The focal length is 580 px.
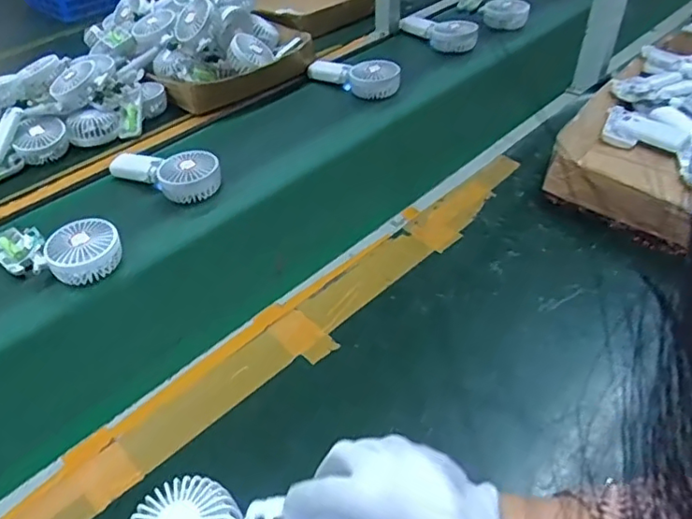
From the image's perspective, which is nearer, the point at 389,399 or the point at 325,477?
the point at 325,477

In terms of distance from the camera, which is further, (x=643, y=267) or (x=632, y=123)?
(x=632, y=123)

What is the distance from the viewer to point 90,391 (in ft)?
2.174

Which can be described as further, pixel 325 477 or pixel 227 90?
pixel 227 90

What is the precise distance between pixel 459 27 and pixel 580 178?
0.566 metres

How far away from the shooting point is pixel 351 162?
0.770 m

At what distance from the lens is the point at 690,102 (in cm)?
90.6

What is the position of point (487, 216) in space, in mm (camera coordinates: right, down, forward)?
(179, -57, 762)

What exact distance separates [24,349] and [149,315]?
143 millimetres

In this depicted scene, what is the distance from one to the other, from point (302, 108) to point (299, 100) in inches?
0.63

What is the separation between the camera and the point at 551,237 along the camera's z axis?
0.736m

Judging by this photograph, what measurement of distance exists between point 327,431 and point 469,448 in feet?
0.405

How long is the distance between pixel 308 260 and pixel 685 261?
42.8cm

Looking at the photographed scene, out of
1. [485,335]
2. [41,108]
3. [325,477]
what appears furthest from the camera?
[41,108]

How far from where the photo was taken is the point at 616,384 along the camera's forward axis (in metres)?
0.581

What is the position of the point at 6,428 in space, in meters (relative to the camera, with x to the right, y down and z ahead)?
(-0.372, 0.186, 0.611)

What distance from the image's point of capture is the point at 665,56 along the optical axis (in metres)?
1.004

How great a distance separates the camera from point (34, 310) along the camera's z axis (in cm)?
66.1

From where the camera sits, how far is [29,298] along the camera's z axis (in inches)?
26.28

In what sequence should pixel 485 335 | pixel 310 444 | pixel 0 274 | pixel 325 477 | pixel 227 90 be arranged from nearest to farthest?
1. pixel 325 477
2. pixel 310 444
3. pixel 485 335
4. pixel 0 274
5. pixel 227 90

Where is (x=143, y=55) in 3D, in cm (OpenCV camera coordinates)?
(-36.9, -37.2, 99.4)

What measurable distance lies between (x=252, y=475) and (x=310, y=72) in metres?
0.787

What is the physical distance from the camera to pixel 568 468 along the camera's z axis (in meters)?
0.522
